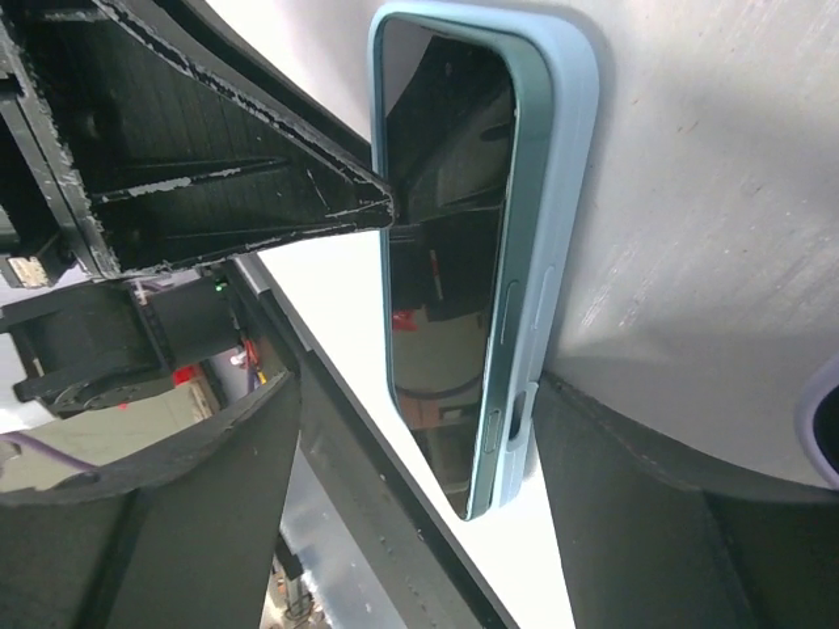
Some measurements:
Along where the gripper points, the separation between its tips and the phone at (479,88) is 31 mm.
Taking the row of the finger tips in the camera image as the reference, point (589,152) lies above it.
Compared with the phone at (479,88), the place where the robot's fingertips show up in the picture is lower.
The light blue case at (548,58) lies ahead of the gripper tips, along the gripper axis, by 22 mm.
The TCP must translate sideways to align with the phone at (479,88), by 14 mm to the right.
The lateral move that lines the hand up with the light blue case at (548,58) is 26 mm to the right.
